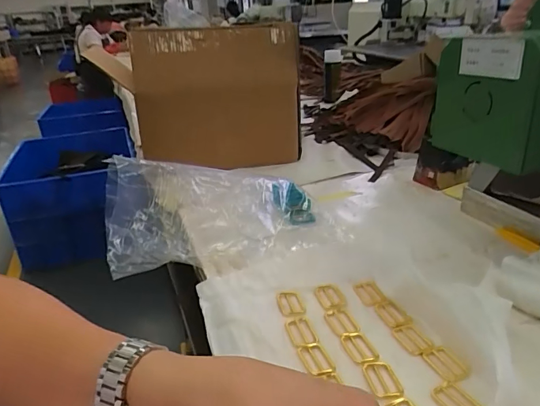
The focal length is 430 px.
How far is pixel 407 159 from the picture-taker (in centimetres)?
97.0

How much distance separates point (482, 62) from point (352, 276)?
31.3cm

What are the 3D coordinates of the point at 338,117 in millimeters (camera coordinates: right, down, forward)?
(202, -251, 1263)

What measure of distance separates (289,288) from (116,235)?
0.817 feet

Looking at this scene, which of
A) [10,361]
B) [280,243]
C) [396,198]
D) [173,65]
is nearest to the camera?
[10,361]

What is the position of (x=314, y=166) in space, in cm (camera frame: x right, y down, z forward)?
(11.0, -9.0, 104.5)

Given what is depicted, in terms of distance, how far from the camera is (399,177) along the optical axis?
3.034 feet

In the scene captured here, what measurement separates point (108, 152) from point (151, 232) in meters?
2.194

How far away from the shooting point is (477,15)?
2088mm

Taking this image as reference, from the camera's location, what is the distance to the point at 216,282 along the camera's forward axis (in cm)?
59.0

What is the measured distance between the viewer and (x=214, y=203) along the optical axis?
0.686 meters

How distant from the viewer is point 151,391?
0.763 ft

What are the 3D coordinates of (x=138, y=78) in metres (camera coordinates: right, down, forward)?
(-0.319, -0.302, 1.041)

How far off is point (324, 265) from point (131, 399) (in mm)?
408

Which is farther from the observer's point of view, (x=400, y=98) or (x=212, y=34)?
(x=400, y=98)

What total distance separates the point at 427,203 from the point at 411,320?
35.4 centimetres

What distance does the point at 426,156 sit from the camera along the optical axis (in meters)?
0.882

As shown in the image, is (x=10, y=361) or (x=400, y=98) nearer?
(x=10, y=361)

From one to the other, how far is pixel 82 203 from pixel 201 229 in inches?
57.91

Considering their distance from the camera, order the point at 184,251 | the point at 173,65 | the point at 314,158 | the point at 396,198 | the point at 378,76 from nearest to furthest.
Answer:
the point at 184,251 < the point at 396,198 < the point at 173,65 < the point at 314,158 < the point at 378,76

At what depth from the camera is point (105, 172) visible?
199.4 centimetres

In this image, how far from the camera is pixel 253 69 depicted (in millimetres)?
966

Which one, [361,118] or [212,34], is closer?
[212,34]
